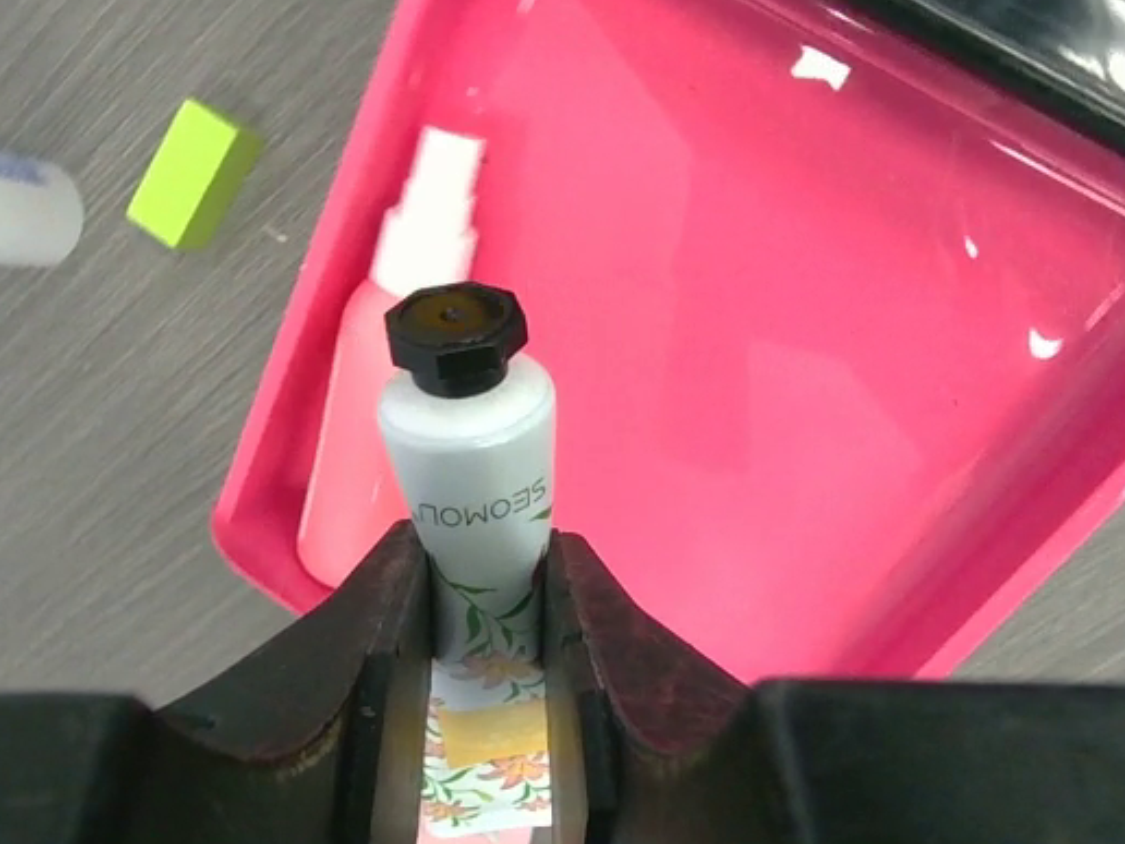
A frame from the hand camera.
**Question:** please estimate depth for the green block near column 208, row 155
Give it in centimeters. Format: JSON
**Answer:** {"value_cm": 34.2}

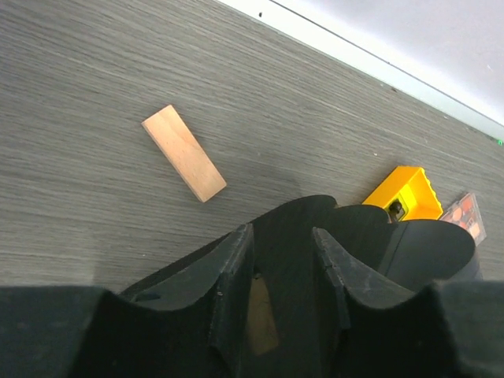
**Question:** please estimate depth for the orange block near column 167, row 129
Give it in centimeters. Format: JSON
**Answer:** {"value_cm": 25.0}

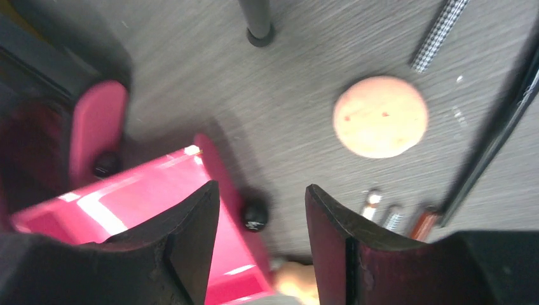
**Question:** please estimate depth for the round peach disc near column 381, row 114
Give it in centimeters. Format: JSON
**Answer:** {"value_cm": 18.3}

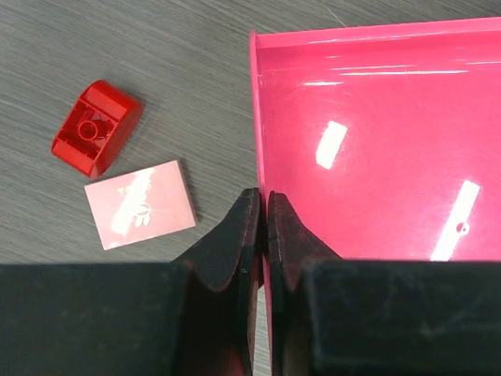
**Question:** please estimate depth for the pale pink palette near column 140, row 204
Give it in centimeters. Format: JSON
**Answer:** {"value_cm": 30.2}

